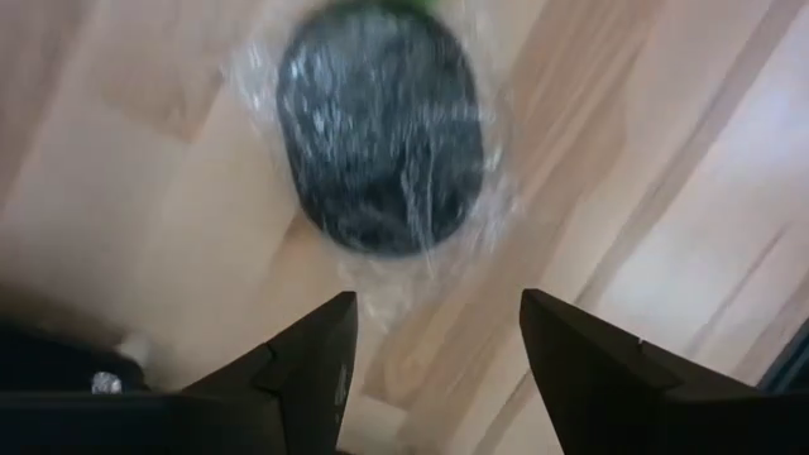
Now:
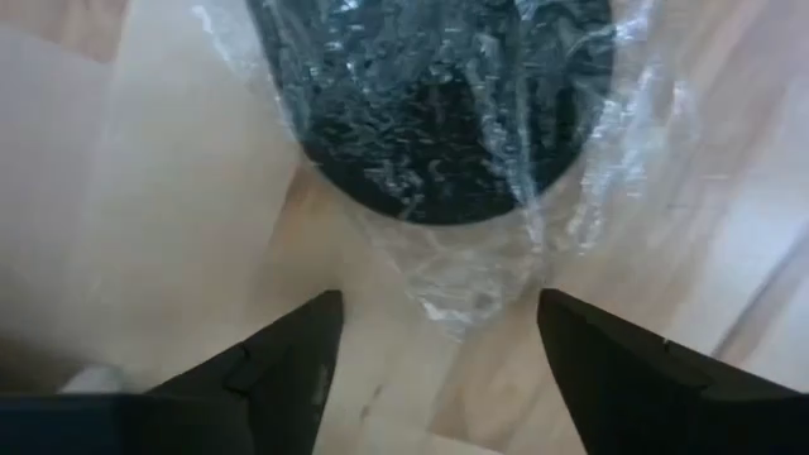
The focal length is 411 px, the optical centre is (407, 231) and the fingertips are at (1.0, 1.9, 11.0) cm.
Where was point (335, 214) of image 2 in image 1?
[316, 246]
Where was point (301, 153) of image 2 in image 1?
[298, 205]
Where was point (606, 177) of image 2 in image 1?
[475, 240]
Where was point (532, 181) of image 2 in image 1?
[432, 234]
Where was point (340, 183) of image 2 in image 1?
[320, 226]
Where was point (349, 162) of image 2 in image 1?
[327, 213]
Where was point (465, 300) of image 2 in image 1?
[391, 305]
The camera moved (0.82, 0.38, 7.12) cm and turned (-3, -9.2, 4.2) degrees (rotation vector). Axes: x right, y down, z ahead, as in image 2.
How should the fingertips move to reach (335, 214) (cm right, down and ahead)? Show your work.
In image 1: (316, 246)
Lens distortion: small
Corrected for the turn = (316, 246) rotated by (3, 9.2, -4.2) degrees = (384, 228)
Shift in x = 384 - 335 = 49 px
Pixels from centre = 384 - 407 = -23 px
Depth = (focal length * move right - pixels from centre * move ahead) / shift = (411 * 0.82 - (-23) * 7.12) / 49 = (337.02 - (-163.76)) / 49 = 500.78 / 49 = 10.2 cm
Right of the camera = (x - centre x) * depth / focal length = (335 - 407) * 10.2 / 411 = -1.8 cm
Down from the camera = (y - centre y) * depth / focal length = (214 - 231) * 10.2 / 411 = -0.4 cm
From the fingertips = (right, down, depth) - fingertips = (-1.8, -0.4, 10.2) - (1.0, 1.9, 11.0) = (-2.8, -2.3, -0.8) cm
Would the fingertips close on that exact spot? no
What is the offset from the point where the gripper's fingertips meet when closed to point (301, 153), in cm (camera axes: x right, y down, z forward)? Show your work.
In image 1: (298, 205)
Lens distortion: small
Corrected for the turn = (298, 205) rotated by (3, 9.2, -4.2) degrees = (364, 190)
Shift in x = 364 - 301 = 63 px
Pixels from centre = 364 - 407 = -43 px
Depth = (focal length * move right - pixels from centre * move ahead) / shift = (411 * 0.82 - (-43) * 7.12) / 63 = (337.02 - (-306.16)) / 63 = 643.18 / 63 = 10.2 cm
Right of the camera = (x - centre x) * depth / focal length = (301 - 407) * 10.2 / 411 = -2.6 cm
Down from the camera = (y - centre y) * depth / focal length = (153 - 231) * 10.2 / 411 = -1.9 cm
From the fingertips = (right, down, depth) - fingertips = (-2.6, -1.9, 10.2) - (1.0, 1.9, 11.0) = (-3.6, -3.8, -0.8) cm
Would the fingertips close on that exact spot? no
